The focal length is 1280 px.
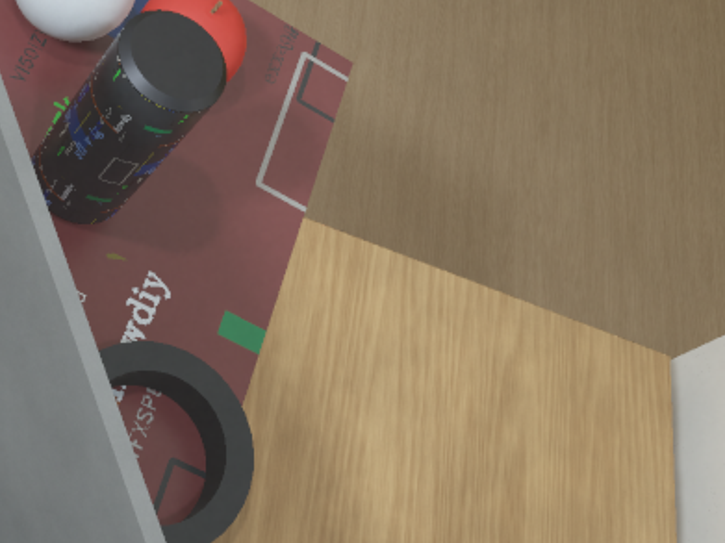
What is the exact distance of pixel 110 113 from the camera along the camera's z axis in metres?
0.583

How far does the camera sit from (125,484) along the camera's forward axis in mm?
394

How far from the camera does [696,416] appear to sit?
2.807ft

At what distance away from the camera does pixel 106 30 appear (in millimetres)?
685

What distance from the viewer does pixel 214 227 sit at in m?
0.714

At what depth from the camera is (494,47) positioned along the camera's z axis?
1863 mm

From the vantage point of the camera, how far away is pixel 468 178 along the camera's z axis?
68.28 inches
